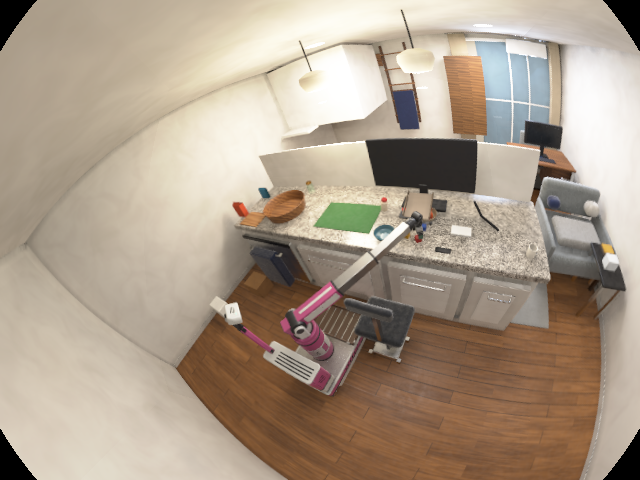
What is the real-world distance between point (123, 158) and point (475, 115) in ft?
17.688

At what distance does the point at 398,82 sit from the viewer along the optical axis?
136.03 inches

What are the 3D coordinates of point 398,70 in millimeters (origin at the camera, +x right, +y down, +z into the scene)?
(1513, -3268, 3263)

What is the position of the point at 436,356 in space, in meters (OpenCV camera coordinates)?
(1.126, 1.126, 1.758)

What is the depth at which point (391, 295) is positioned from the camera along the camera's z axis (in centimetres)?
225.1

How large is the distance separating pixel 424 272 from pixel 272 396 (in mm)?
1977

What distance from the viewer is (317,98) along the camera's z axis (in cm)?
307.9

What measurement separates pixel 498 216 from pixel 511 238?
28.5cm

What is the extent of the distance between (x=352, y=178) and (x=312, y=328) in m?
1.712

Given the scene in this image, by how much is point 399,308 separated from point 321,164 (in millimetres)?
1845

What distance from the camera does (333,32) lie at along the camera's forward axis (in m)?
1.539

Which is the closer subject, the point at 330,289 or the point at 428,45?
the point at 330,289

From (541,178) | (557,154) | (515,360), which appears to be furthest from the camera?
(541,178)

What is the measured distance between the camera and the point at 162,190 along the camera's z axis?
2.242 metres

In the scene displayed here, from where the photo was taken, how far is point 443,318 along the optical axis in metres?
1.996

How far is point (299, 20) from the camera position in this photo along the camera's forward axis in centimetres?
92.5

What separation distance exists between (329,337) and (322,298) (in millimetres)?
807

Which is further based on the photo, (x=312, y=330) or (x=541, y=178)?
(x=541, y=178)

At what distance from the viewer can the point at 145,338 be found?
2.147m

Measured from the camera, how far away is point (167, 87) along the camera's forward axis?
1076mm

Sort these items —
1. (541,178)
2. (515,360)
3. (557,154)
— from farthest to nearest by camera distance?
(541,178) > (557,154) > (515,360)

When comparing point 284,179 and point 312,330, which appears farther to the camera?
point 284,179

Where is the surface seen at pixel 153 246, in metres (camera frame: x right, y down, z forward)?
(-2.062, 0.080, 2.240)
